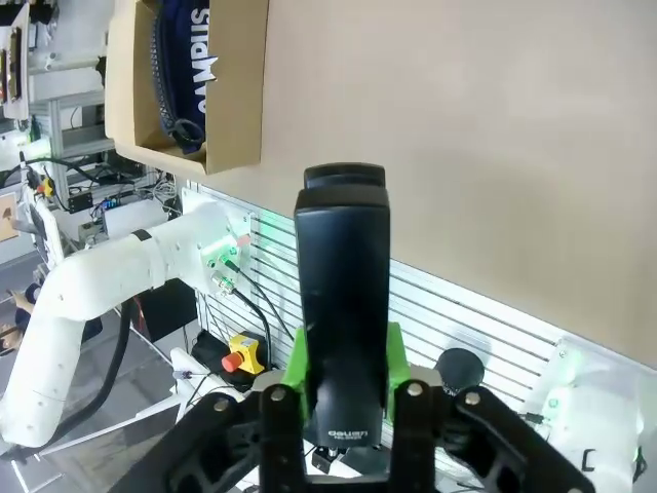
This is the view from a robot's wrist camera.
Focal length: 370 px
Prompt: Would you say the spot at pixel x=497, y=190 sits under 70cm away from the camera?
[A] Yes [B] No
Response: A

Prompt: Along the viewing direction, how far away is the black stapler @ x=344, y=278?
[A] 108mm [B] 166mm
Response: A

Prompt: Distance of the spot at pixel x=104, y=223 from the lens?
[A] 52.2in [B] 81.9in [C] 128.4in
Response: B

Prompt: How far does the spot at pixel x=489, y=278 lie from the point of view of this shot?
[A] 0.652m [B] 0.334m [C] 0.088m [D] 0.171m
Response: B

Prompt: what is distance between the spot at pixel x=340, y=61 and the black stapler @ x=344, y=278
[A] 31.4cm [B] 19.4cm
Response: A

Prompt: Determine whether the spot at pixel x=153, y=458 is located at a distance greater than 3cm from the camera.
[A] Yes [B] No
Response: A

